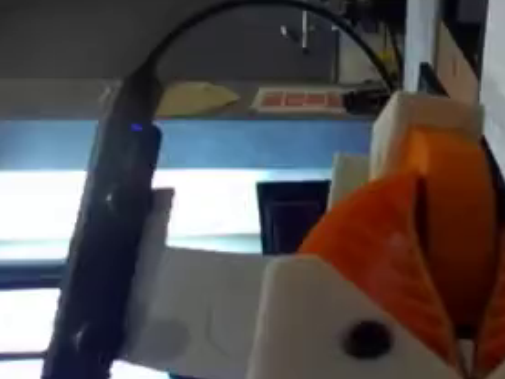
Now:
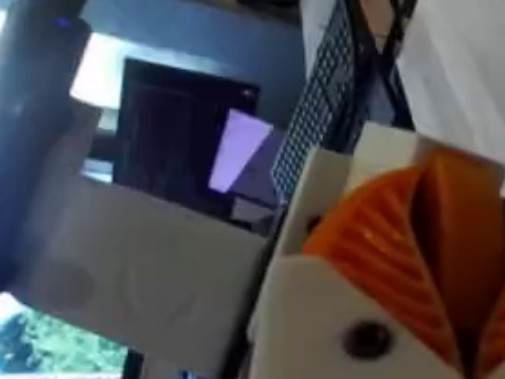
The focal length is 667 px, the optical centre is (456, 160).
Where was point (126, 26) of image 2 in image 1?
[256, 156]
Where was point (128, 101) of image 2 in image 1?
[266, 219]
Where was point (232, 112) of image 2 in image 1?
hidden
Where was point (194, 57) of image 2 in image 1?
[317, 169]
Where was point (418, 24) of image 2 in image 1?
[488, 82]
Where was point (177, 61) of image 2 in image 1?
[303, 175]
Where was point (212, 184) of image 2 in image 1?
hidden
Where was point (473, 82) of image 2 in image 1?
out of view
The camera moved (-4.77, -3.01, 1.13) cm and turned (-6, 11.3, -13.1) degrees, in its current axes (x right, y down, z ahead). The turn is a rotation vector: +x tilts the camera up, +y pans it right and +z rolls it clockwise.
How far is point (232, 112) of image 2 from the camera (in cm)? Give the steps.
Same point in image 1: hidden, so can't triangulate
Estimated depth ≈ 192.9 cm
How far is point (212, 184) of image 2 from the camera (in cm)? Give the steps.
Same point in image 1: hidden, so can't triangulate
Estimated depth ≈ 207.9 cm
